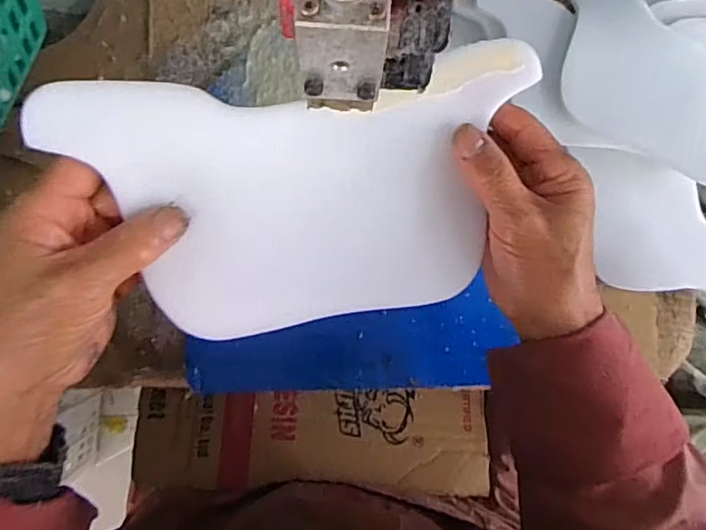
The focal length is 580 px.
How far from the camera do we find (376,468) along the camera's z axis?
574mm

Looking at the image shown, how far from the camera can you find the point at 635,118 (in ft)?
1.72

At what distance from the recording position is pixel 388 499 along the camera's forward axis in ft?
1.61

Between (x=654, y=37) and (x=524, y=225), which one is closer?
(x=524, y=225)

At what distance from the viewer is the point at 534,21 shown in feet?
1.72

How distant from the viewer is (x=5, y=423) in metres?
0.28

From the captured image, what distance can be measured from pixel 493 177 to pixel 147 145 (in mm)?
182

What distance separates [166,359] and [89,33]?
30.1cm

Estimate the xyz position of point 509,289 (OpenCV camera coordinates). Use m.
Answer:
(0.092, 0.014, 0.335)

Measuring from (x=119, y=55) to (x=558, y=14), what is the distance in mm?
403

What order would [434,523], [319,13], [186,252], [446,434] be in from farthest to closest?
1. [446,434]
2. [434,523]
3. [186,252]
4. [319,13]

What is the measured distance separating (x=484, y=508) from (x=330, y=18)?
50.2 centimetres

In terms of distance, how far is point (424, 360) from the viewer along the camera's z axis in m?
0.51

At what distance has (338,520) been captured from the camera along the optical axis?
1.499ft

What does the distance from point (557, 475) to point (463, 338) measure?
0.17 metres

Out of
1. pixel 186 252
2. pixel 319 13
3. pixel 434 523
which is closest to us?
pixel 319 13

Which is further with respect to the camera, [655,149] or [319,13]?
[655,149]

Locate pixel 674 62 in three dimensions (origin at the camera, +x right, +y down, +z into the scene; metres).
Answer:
(0.293, -0.185, 0.523)

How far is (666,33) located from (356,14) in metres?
0.44

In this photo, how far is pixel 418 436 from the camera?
0.59 m

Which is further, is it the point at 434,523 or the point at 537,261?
the point at 434,523

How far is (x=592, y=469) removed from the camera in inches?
13.05

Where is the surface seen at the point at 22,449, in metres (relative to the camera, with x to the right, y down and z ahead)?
(-0.168, 0.094, 0.296)
